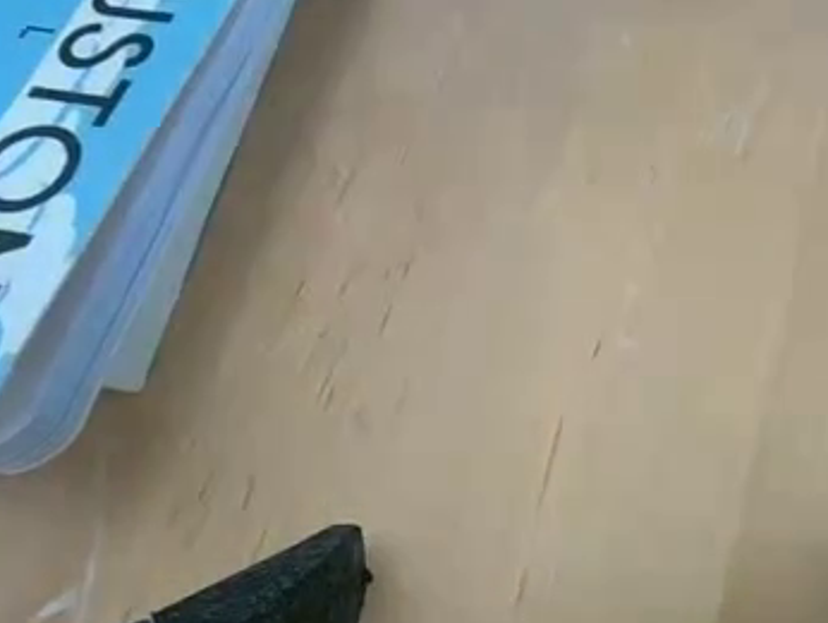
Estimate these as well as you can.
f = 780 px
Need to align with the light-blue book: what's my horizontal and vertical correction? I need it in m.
left 0.085, up 0.058
